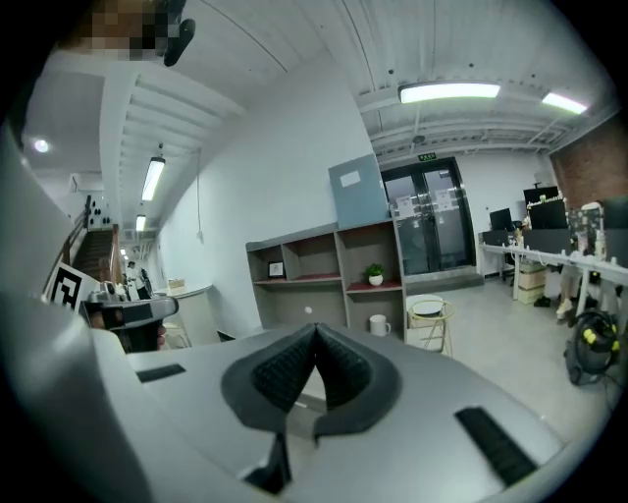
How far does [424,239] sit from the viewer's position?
283.3 cm

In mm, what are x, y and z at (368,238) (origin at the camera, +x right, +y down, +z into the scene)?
(262, -63, 725)

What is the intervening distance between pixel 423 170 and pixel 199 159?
13.888ft

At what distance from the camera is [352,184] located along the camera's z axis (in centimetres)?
65.7

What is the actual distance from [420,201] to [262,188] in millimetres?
3274

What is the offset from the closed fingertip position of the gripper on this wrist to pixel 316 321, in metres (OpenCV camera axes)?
(0.006, 0.412, 0.809)

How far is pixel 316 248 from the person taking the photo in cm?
86.7

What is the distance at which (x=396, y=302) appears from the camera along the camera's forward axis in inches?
27.19

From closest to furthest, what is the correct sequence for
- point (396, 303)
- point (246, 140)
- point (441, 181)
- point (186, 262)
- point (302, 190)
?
point (396, 303), point (302, 190), point (246, 140), point (186, 262), point (441, 181)

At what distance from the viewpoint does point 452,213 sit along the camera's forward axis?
2.501 m

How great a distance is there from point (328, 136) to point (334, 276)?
83.3 cm

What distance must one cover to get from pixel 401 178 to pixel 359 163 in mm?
3110

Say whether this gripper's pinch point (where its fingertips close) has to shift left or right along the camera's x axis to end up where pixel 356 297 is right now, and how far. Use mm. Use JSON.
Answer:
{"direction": "right", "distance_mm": 229}

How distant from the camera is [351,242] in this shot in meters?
0.765

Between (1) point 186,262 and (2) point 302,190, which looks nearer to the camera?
(2) point 302,190

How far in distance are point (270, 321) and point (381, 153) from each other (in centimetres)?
349.4

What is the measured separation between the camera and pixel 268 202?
40.11 inches

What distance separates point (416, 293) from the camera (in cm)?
255.0

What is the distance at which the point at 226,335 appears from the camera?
5.123 feet

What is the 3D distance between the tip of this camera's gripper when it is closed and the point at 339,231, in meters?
0.589

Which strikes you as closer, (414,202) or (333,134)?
(333,134)

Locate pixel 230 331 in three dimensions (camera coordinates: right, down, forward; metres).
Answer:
(-1.025, 0.960, 1.486)

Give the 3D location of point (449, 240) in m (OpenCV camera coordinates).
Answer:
(2.910, -0.227, 2.591)

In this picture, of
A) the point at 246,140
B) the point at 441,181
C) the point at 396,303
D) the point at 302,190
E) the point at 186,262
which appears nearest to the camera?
the point at 396,303

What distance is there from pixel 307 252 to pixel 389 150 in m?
3.061

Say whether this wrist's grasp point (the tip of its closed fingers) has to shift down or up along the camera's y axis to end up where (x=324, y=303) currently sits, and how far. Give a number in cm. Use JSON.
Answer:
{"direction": "down", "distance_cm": 26.9}
